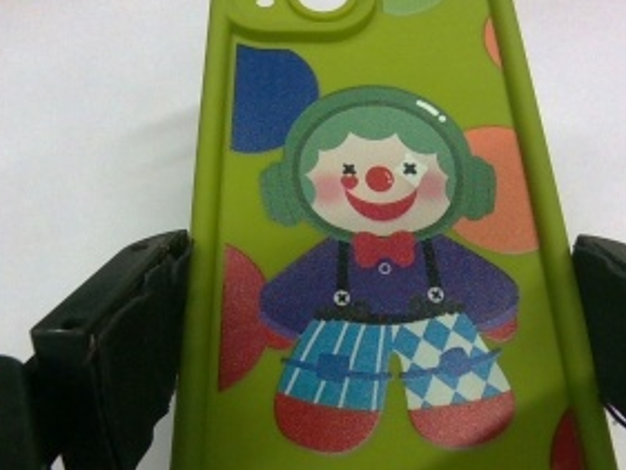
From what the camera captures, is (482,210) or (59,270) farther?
(59,270)

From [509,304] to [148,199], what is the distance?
0.483ft

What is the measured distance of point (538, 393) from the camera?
75mm

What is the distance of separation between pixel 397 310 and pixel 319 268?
15 mm

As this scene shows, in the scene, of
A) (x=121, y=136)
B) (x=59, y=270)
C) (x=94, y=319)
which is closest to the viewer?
(x=94, y=319)

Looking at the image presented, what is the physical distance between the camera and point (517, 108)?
0.095m

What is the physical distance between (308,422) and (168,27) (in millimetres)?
220

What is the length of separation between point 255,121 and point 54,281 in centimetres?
11.9

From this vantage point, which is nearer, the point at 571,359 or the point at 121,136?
the point at 571,359

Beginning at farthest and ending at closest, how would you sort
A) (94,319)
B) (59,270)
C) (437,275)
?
(59,270), (437,275), (94,319)

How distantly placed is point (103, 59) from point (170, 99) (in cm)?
4.5

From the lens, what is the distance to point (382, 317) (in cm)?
8.0

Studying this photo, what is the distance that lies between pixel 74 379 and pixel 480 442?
59mm

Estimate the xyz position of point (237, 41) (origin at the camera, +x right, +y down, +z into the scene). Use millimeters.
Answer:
(-16, -41, 103)

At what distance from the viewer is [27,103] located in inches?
8.63

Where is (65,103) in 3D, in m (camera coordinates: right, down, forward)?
(-0.109, -0.058, 0.217)

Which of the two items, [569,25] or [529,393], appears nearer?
[529,393]

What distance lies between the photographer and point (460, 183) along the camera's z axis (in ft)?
0.292

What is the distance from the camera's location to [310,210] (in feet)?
0.288

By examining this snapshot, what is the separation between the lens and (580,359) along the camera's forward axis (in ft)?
0.250

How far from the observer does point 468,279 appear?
8.2 centimetres

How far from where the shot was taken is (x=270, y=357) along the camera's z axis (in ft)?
0.255

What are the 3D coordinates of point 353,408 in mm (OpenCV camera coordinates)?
(6, 27, 74)
